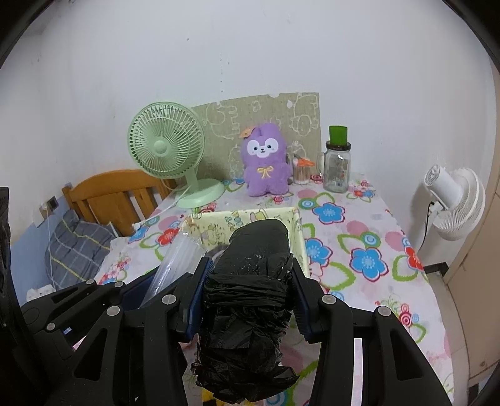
Prompt: Teleop here, how wide is the purple plush rabbit so I can set the jaws?
Response: 12.5 centimetres.

Prompt: Which has the larger distance to the camera, the black bag or the yellow box?
Response: The yellow box.

